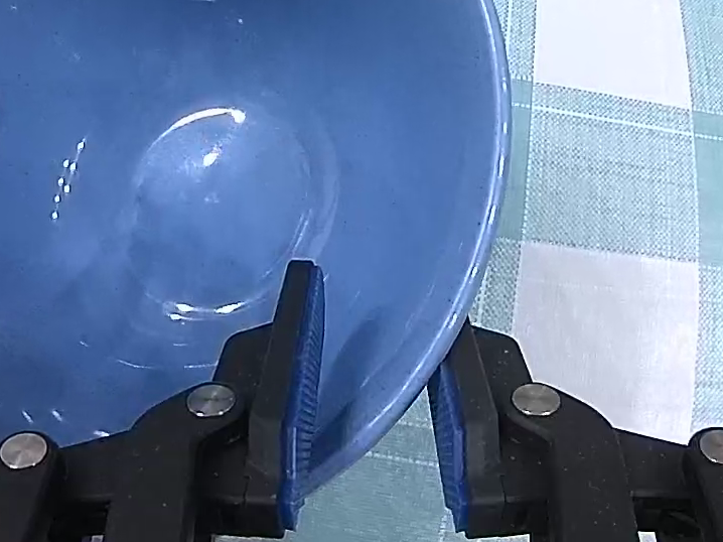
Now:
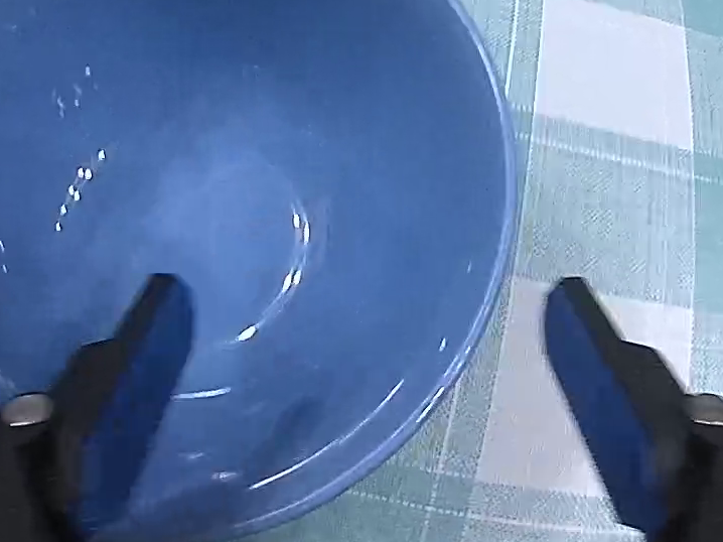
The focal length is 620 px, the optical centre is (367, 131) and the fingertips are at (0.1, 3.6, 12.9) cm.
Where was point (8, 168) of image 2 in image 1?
[30, 172]
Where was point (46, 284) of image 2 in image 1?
[74, 292]
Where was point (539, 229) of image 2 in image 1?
[543, 193]
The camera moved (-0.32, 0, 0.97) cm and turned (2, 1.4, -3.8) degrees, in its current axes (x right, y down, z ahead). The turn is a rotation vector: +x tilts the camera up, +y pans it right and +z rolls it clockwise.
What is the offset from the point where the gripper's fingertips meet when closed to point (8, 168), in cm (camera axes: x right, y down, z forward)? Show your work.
Match in image 1: (30, 172)
Lens distortion: too large to triangulate
Estimated depth ≈ 15.7 cm
Right of the camera ≈ -10.4 cm
Down from the camera ≈ 1.1 cm
Offset = (right, down, depth) − fingertips = (-10.4, 1.1, 15.7) − (0.1, 3.6, 12.9) = (-10.5, -2.5, 2.8) cm
Between the fingers? no
